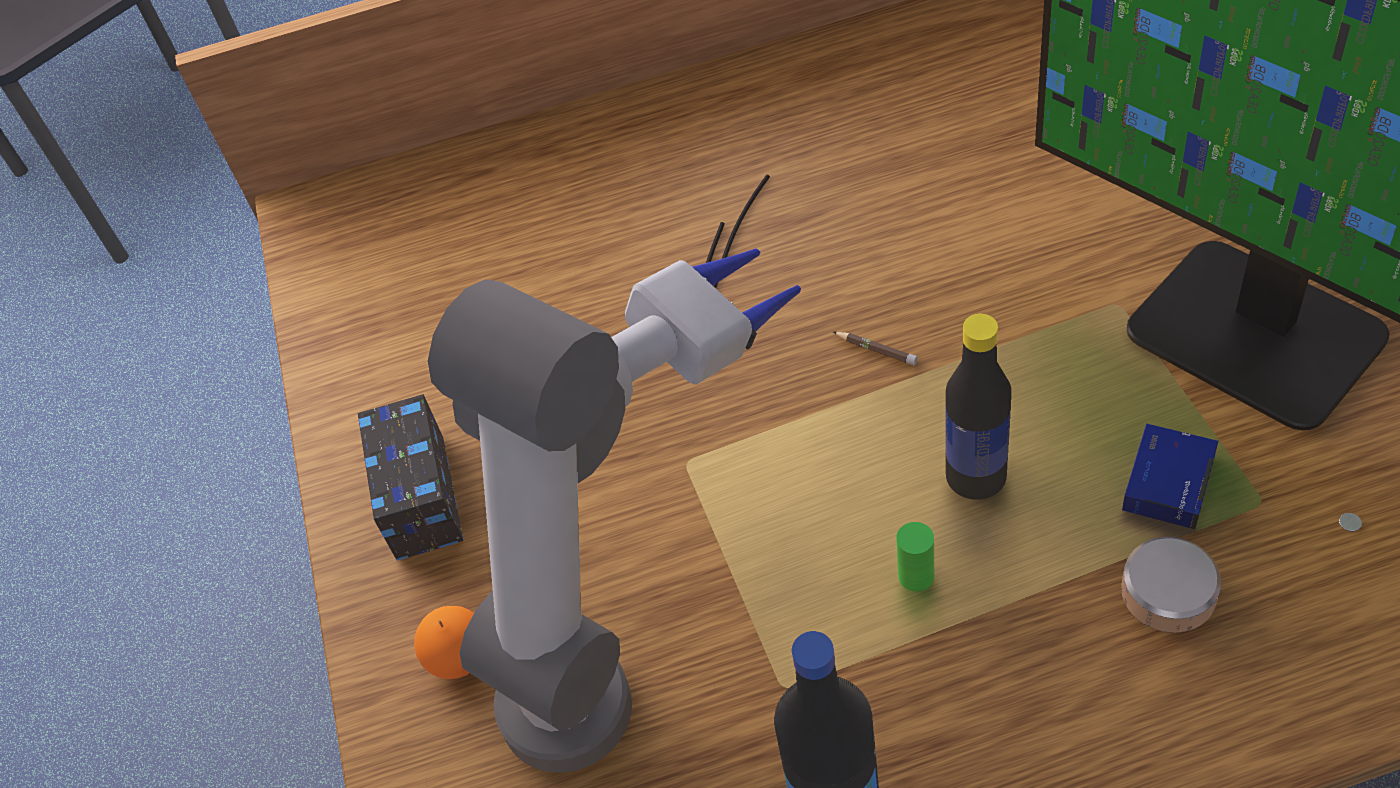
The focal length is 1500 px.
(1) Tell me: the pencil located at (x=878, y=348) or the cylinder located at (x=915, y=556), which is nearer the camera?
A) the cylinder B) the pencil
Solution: A) the cylinder
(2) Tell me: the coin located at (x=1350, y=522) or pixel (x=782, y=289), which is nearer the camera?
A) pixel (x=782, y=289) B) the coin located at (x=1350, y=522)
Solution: B) the coin located at (x=1350, y=522)
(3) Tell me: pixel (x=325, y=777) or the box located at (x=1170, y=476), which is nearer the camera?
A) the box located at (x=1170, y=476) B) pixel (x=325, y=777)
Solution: A) the box located at (x=1170, y=476)
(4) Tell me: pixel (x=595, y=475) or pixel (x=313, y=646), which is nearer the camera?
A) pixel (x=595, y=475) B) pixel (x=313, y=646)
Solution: A) pixel (x=595, y=475)
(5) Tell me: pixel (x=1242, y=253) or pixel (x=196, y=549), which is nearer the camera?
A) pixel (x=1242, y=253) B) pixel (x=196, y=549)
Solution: A) pixel (x=1242, y=253)
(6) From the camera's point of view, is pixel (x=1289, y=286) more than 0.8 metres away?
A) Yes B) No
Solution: A) Yes
